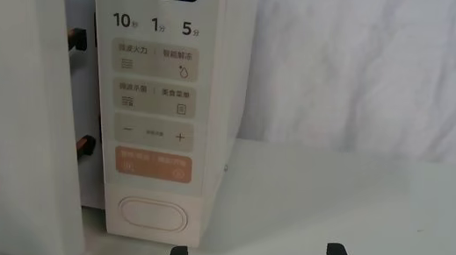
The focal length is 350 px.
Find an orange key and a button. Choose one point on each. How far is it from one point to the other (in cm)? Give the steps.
Orange key: at (155, 166), depth ~ 25.8 cm
Button: at (152, 214), depth ~ 27.8 cm
Difference in the image plane ~ 4.1 cm
Depth difference = 27.8 - 25.8 = 2.0 cm
Straight-line distance = sqrt(difference in the image plane**2 + depth difference**2) = sqrt(4.1**2 + 2.0**2) = 4.6 cm
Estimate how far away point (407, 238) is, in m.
0.35
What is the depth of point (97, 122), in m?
0.26
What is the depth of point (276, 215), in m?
0.37
